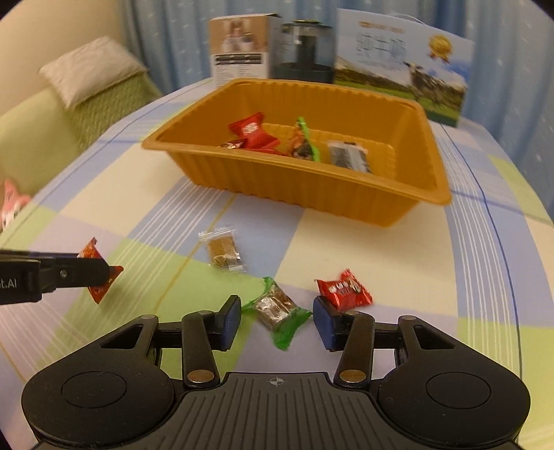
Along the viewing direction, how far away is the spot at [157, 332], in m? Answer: 0.081
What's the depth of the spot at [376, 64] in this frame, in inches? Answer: 15.5
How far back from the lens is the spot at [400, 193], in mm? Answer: 162
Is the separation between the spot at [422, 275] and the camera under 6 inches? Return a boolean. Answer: false
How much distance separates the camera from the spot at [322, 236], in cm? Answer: 21.7
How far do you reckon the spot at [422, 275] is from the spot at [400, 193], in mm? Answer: 74
